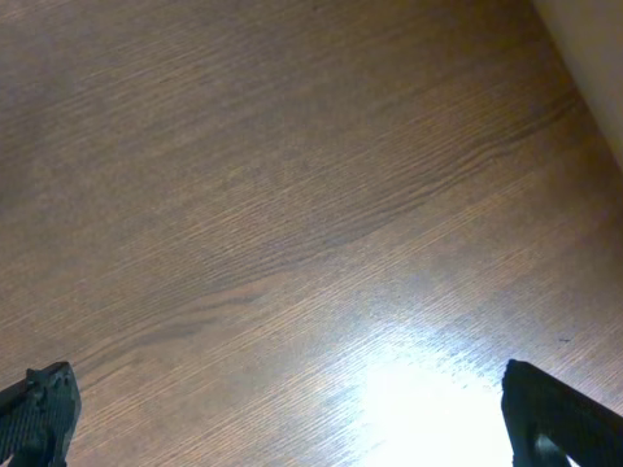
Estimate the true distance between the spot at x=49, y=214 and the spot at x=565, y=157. 45.2 cm
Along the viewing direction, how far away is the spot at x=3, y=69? 29.7 cm
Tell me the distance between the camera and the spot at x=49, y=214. 29.5 cm
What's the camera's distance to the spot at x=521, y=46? 41.6 cm
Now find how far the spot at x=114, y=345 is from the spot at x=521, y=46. 44.9 cm
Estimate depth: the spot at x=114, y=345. 29.8 cm
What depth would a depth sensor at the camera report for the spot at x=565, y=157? 41.5 cm
